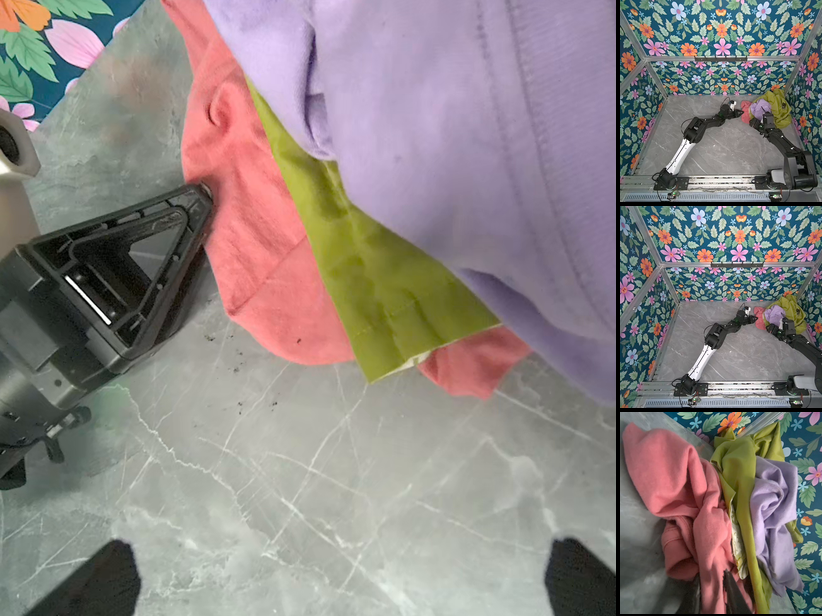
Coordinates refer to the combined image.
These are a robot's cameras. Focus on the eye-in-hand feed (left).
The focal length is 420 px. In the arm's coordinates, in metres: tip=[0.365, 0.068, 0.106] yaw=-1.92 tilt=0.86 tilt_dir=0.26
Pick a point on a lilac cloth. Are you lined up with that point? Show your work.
Lilac cloth: pixel (558, 149)
Spot straight below the gripper: (462, 494)
Error right in the picture ≈ 0.051 m
Error up in the picture ≈ 0.080 m
Picture right, in the arm's axes = (cos(yaw), sin(yaw)) = (cos(-1.92), sin(-1.92)) = (-0.342, -0.940)
Picture up, in the arm's axes = (-sin(yaw), cos(yaw)) = (0.940, -0.342)
Move = error right × picture right + error up × picture up = 0.051 × (-0.342, -0.940) + 0.080 × (0.940, -0.342) = (0.058, -0.075) m
Goal = tip + move = (0.365, 0.068) + (0.058, -0.075) = (0.423, -0.007) m
Length of the move = √(0.058² + (-0.075)²) = 0.095 m
Lined up (within 0.02 m)? 0.095 ≥ 0.02, so no
